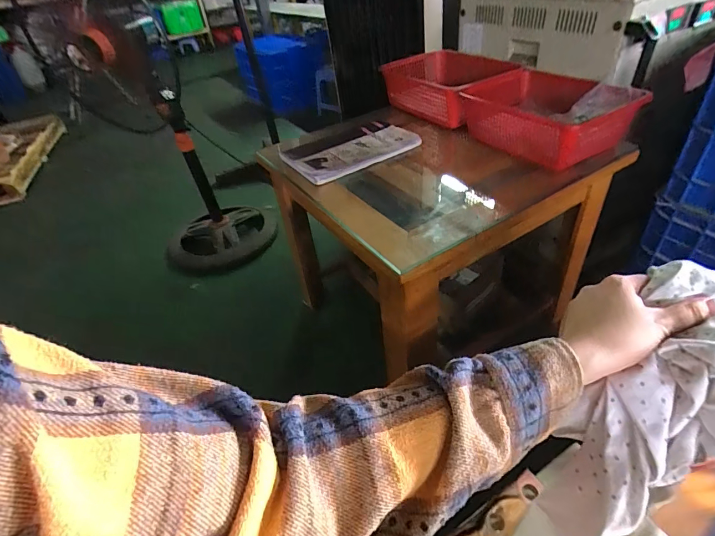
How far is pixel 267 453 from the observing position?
233mm

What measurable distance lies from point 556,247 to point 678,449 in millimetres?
857

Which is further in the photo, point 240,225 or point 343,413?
point 240,225

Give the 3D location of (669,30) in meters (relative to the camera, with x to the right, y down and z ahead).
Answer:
(0.570, -0.433, 0.695)

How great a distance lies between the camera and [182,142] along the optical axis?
4.242ft

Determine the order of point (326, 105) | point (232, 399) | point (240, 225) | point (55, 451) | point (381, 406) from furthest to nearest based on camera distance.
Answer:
point (326, 105) → point (240, 225) → point (381, 406) → point (232, 399) → point (55, 451)

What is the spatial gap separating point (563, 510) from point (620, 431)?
0.285ft

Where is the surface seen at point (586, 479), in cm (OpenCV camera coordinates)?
(19.9, 18.4, 33.2)

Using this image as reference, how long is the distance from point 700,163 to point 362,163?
0.570 m

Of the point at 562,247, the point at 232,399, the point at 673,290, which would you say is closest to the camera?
the point at 232,399

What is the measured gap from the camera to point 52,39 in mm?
1030

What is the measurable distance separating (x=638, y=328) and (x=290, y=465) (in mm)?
288

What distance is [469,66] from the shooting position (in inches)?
36.09

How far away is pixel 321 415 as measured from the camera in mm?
281

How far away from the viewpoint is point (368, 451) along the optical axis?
25.9cm

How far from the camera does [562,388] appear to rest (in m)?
0.288

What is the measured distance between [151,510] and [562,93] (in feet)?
2.805

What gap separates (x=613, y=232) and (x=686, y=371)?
2.945ft

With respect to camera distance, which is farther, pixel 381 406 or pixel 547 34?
pixel 547 34

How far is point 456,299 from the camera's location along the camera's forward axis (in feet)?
2.870

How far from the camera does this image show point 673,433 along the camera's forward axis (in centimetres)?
29.6

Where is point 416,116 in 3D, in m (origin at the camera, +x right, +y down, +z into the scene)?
(0.139, -0.356, 0.895)

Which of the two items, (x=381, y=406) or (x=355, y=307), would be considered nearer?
(x=381, y=406)
